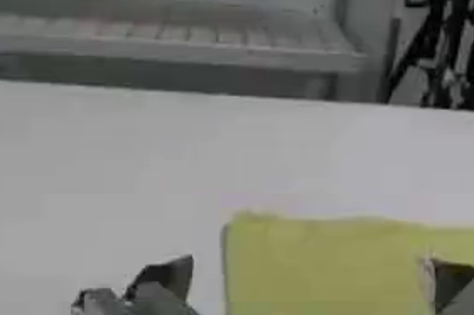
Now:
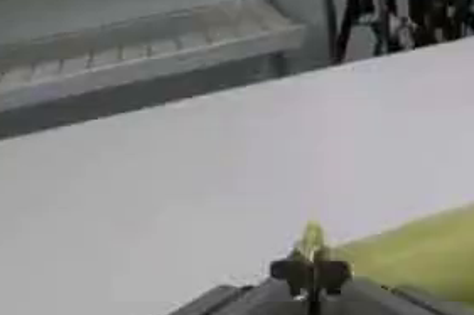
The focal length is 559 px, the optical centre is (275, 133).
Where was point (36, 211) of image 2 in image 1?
[86, 151]
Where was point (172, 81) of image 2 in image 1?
[228, 70]
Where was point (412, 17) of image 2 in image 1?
[467, 75]
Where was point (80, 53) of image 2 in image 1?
[153, 21]
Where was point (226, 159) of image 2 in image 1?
[256, 155]
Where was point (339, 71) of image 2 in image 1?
[378, 108]
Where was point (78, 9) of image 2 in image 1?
out of view
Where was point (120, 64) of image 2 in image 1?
[186, 43]
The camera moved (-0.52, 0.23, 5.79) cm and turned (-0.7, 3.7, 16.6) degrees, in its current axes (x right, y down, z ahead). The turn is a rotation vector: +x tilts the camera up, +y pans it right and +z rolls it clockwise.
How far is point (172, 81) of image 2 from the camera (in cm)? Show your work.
In image 1: (228, 70)
Lens distortion: small
Without the rotation = (228, 70) rotated by (0.7, -3.7, -16.6) degrees = (175, 84)
Shift in x = 175 - 172 = 3 px, too small to triangulate
Depth ~ 138.5 cm
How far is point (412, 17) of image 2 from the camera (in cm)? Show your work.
In image 1: (467, 75)
Lens distortion: small
Without the rotation = (467, 75) rotated by (0.7, -3.7, -16.6) degrees = (403, 23)
Shift in x = 403 - 412 = -9 px, too small to triangulate
Depth ~ 117.1 cm
